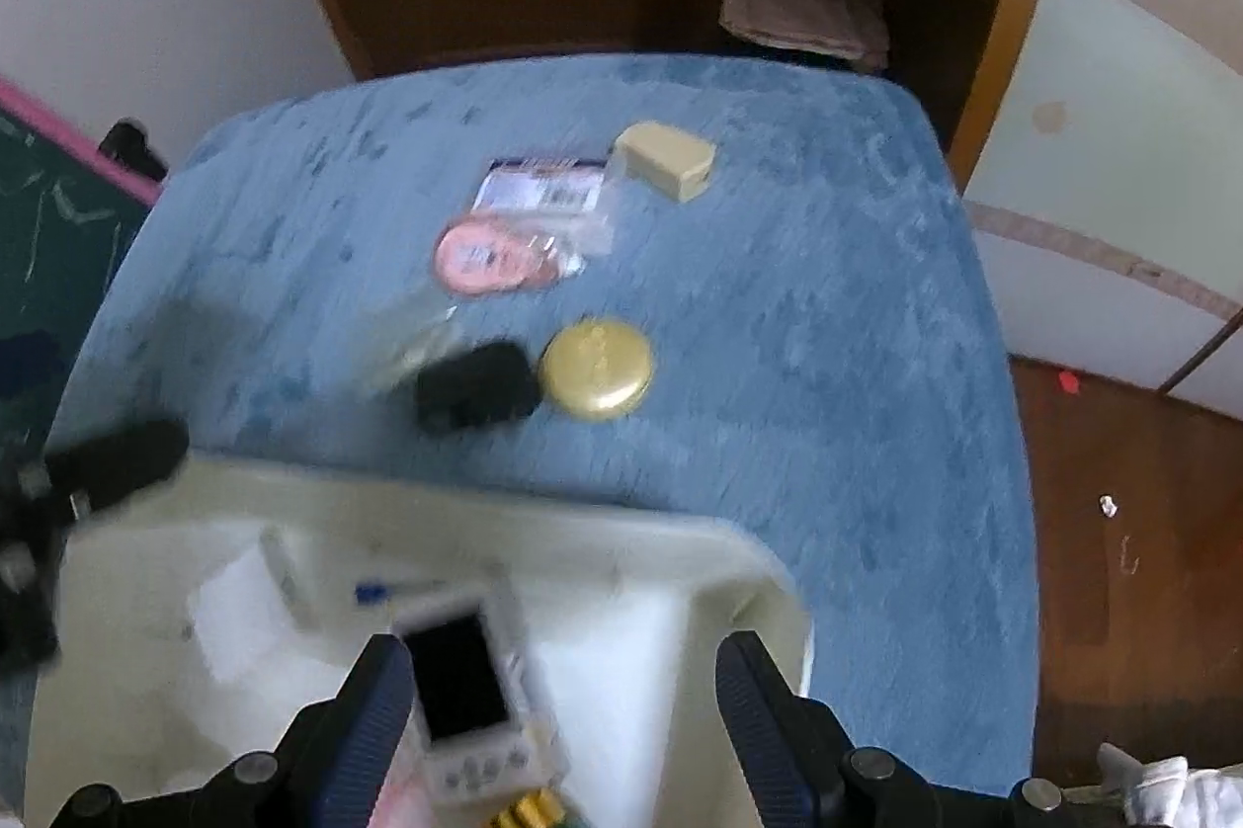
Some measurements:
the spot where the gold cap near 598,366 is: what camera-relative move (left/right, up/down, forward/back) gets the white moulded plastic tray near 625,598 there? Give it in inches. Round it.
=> 0 inches left, 4 inches up, 1 inch forward.
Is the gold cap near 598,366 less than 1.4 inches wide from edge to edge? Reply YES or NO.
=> NO.
